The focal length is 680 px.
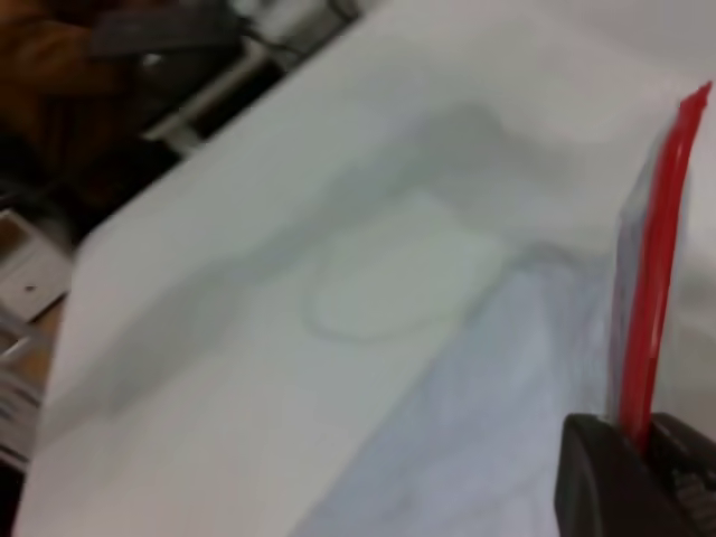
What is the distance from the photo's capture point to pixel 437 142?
46.2cm

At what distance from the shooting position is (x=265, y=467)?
0.352m

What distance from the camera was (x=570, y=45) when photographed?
1.467ft

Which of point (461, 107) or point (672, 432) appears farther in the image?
point (461, 107)

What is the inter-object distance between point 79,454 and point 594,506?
447 millimetres

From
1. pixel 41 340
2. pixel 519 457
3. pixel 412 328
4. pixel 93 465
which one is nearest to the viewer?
pixel 519 457

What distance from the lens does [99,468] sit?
0.445 metres

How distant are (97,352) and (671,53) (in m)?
0.464

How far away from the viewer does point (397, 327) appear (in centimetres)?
36.2

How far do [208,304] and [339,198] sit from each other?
0.408 ft

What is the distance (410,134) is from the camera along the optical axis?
492 mm

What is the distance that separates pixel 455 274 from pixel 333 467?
0.117 m

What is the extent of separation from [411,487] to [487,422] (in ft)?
0.139

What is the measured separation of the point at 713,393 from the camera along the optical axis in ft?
0.794

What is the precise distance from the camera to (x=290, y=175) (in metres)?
0.567

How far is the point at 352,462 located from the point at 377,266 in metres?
0.129

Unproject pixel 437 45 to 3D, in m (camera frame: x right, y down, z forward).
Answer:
(0.071, -0.191, 0.569)

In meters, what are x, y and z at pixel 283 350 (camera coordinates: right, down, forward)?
(-0.041, 0.046, 0.410)

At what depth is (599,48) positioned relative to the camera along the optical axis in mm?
425

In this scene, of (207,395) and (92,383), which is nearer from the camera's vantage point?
(207,395)

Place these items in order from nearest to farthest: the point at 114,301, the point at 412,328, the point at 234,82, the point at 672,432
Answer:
1. the point at 672,432
2. the point at 412,328
3. the point at 114,301
4. the point at 234,82

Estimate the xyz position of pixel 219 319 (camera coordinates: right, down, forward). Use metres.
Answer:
(-0.093, 0.032, 0.478)

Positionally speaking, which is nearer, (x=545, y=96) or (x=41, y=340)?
(x=545, y=96)
